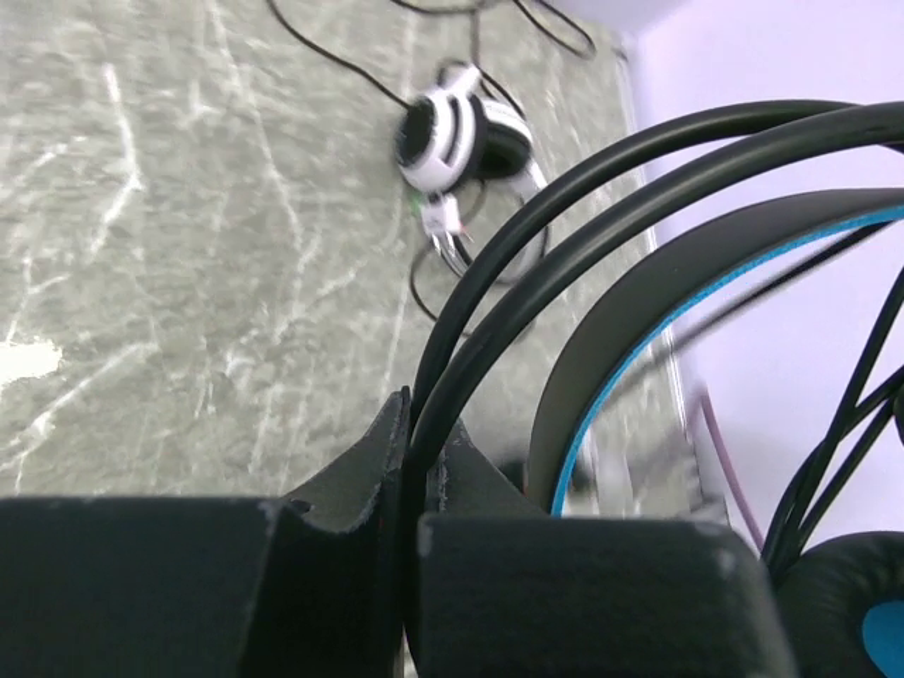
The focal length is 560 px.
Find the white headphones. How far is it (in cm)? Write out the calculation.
Location: (456, 137)
Endpoints: (419, 205), (518, 115)
Apparent span = sqrt((518 - 419)^2 + (205 - 115)^2) = 134 px
True span: about 13.0 cm
Distance from the camera = focal length * true span / apparent span = 560 * 13.0 / 134 = 54.3 cm
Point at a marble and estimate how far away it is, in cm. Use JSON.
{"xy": [212, 324], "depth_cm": 45.5}
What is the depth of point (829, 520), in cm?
69.8
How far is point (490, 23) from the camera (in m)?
0.667
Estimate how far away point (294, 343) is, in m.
0.491
